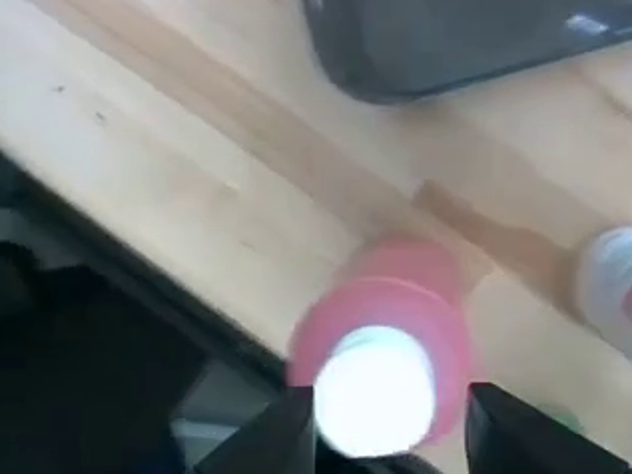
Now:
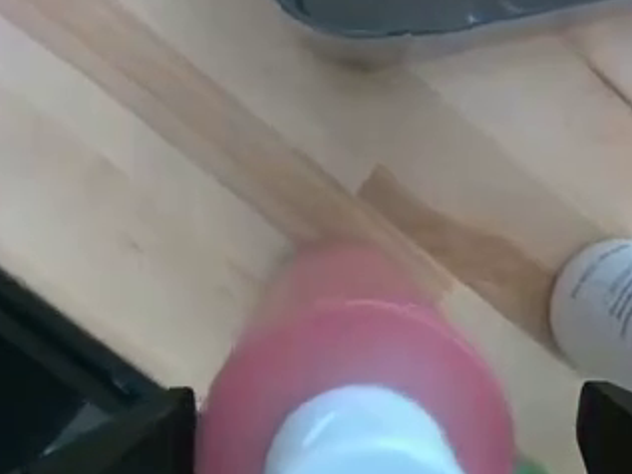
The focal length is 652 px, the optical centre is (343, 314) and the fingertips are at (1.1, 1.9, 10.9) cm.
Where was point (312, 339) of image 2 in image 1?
[352, 307]
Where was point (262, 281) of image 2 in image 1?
[340, 267]
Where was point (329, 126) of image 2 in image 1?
[390, 152]
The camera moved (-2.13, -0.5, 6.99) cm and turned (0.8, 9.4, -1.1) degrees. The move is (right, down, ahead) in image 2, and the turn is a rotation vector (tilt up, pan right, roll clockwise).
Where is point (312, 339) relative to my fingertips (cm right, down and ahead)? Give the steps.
Match in image 1: (352, 307)
Lens distortion: small
With the camera's turn undone = (352, 307) rotated by (-0.8, -9.4, 1.1) degrees = (244, 315)
Parallax in x = 244 - 312 = -68 px
Pixels from centre = 244 - 343 = -99 px
Depth = (focal length × move right - pixels from centre × move ahead) / parallax = (652 × (-2.13) - (-99) × 6.99) / (-68) = (-1388.76 - (-692.01)) / (-68) = -696.75 / (-68) = 10.2 cm
Right of the camera = (x - centre x) × depth / focal length = (312 - 343) × 10.2 / 652 = -0.5 cm
Down from the camera = (y - centre y) × depth / focal length = (339 - 314) × 10.2 / 652 = 0.4 cm
From the fingertips = (right, down, depth) - fingertips = (-0.5, 0.4, 10.2) - (1.1, 1.9, 10.9) = (-1.6, -1.5, -0.7) cm
Is that point where the fingertips would close? maybe
